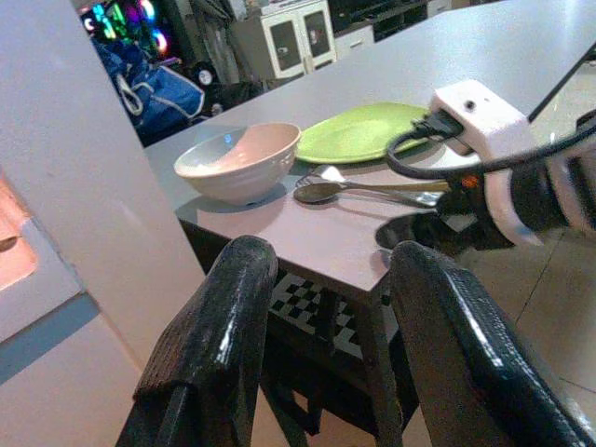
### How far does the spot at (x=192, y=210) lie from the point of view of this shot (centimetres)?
Approx. 46.7 centimeters

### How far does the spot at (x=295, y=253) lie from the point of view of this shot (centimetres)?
Approx. 34.2 centimeters

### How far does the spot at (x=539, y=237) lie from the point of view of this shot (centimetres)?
Approx. 22.4 centimeters

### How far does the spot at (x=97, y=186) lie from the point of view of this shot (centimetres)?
Approx. 27.1 centimeters

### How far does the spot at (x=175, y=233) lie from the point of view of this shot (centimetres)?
Approx. 32.5 centimeters

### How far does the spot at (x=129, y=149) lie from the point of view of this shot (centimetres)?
Approx. 28.0 centimeters

